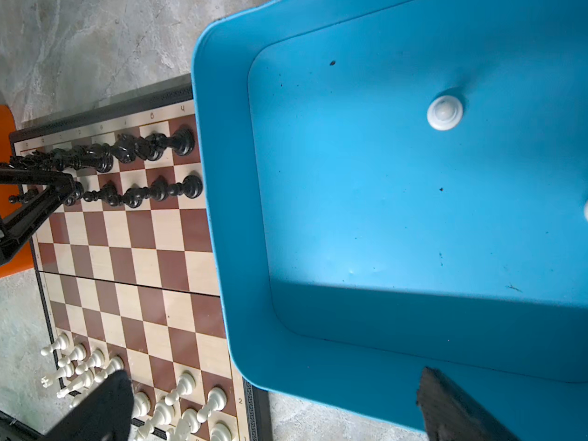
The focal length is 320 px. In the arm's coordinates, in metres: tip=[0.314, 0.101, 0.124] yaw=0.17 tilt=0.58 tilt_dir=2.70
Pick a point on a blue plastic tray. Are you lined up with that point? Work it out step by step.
Blue plastic tray: at (408, 247)
Going straight down, the gripper lands at: (358, 268)
Gap right in the picture ~ 0.028 m
Gap up in the picture ~ 0.016 m
Picture right, in the arm's axes = (cos(yaw), sin(yaw)) = (cos(0.17), sin(0.17)) = (0.986, 0.169)
Picture up, in the arm's axes = (-sin(yaw), cos(yaw)) = (-0.169, 0.986)
Move = gap right * picture right + gap up * picture up = 0.028 * (0.986, 0.169) + 0.016 * (-0.169, 0.986) = (0.025, 0.021) m
Goal = tip + move = (0.314, 0.101) + (0.025, 0.021) = (0.339, 0.122) m
Distance to move = sqrt(0.025**2 + 0.021**2) = 0.033 m
Lined up (within 0.02 m)? 0.033 >= 0.02, so no
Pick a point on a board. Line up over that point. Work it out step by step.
Board: at (123, 263)
Going straight down, the gripper lands at: (358, 268)
Gap right in the picture ~ -0.205 m
Gap up in the picture ~ -0.024 m
Picture right, in the arm's axes = (cos(yaw), sin(yaw)) = (cos(0.17), sin(0.17)) = (0.986, 0.169)
Picture up, in the arm's axes = (-sin(yaw), cos(yaw)) = (-0.169, 0.986)
Move = gap right * picture right + gap up * picture up = -0.205 * (0.986, 0.169) + (-0.024) * (-0.169, 0.986) = (-0.198, -0.058) m
Goal = tip + move = (0.314, 0.101) + (-0.198, -0.058) = (0.116, 0.043) m
Distance to move = sqrt((-0.198)**2 + (-0.058)**2) = 0.206 m
Already lined up (within 0.02 m)? 0.206 >= 0.02, so no
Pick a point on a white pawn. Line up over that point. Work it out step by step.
White pawn: at (185, 387)
Going straight down, the gripper lands at: (358, 268)
Gap right in the picture ~ -0.139 m
Gap up in the picture ~ -0.117 m
Picture right, in the arm's axes = (cos(yaw), sin(yaw)) = (cos(0.17), sin(0.17)) = (0.986, 0.169)
Picture up, in the arm's axes = (-sin(yaw), cos(yaw)) = (-0.169, 0.986)
Move = gap right * picture right + gap up * picture up = -0.139 * (0.986, 0.169) + (-0.117) * (-0.169, 0.986) = (-0.117, -0.139) m
Goal = tip + move = (0.314, 0.101) + (-0.117, -0.139) = (0.197, -0.038) m
Distance to move = sqrt((-0.117)**2 + (-0.139)**2) = 0.182 m
Already lined up (within 0.02 m)? 0.182 >= 0.02, so no
